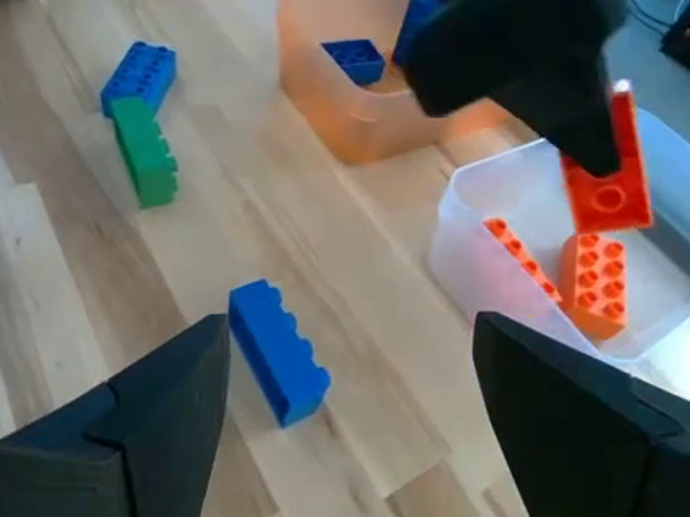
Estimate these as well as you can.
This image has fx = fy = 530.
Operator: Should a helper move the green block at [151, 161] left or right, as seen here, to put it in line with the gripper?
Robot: right
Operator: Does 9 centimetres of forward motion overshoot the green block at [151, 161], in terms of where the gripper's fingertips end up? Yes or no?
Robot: no
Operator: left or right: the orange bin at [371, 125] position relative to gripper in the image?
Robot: right
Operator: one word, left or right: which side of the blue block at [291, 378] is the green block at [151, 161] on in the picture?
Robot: left
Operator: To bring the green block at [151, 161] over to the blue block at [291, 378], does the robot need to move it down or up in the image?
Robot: down
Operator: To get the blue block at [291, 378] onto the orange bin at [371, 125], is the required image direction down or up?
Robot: up
